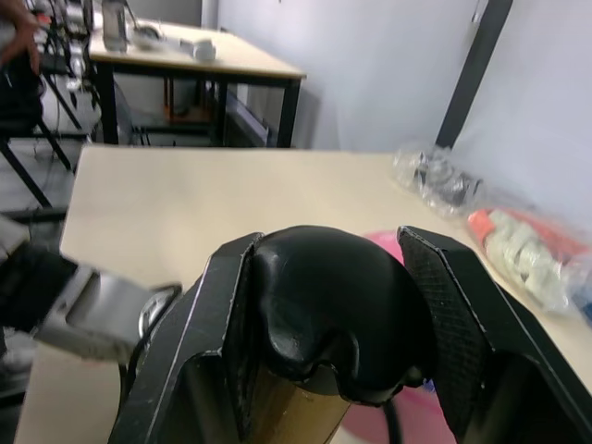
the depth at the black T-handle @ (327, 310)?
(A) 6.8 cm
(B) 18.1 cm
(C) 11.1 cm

A

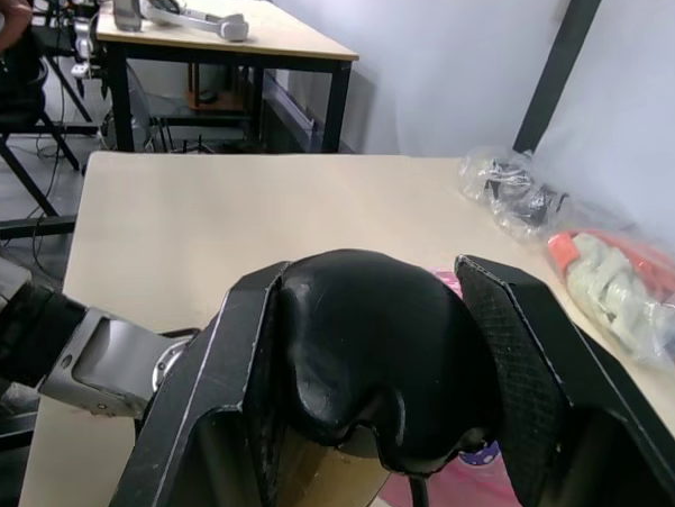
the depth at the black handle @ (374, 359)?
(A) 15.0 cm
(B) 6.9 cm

B

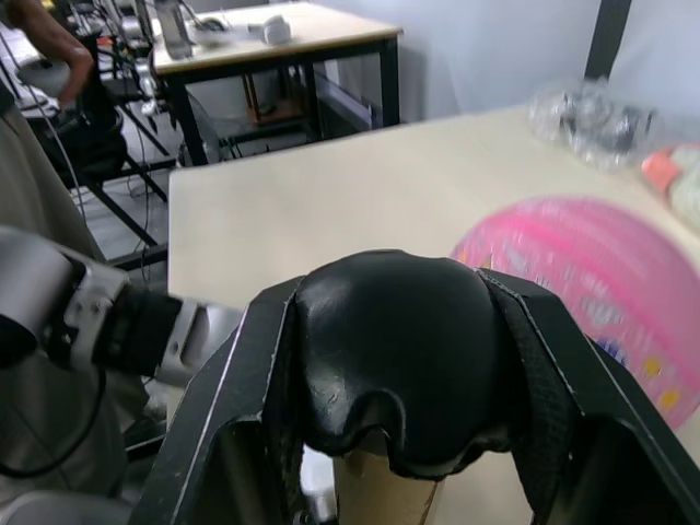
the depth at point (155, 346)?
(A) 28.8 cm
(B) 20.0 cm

A

